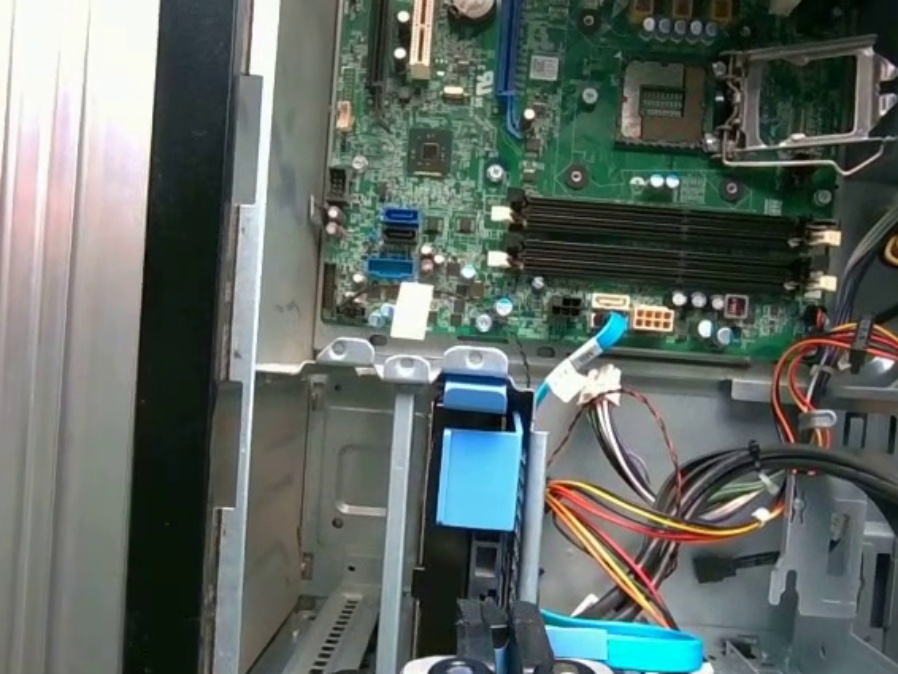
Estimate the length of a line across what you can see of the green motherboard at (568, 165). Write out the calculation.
Physical span ≈ 24.3 cm
Edges: (330, 149), (835, 183)
Span in pixels = √((835 - 330)² + (183 - 149)²) = 506 px
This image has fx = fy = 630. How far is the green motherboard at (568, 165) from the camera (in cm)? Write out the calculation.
Distance = focal length · physical span / span in pixels = 630 · 24.3 / 506 = 30.3 cm
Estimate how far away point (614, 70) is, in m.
0.300
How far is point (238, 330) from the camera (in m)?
0.157
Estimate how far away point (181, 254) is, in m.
0.150
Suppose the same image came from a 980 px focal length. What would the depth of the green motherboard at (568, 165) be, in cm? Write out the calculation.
Distance = focal length · physical span / span in pixels = 980 · 24.3 / 506 = 47.1 cm
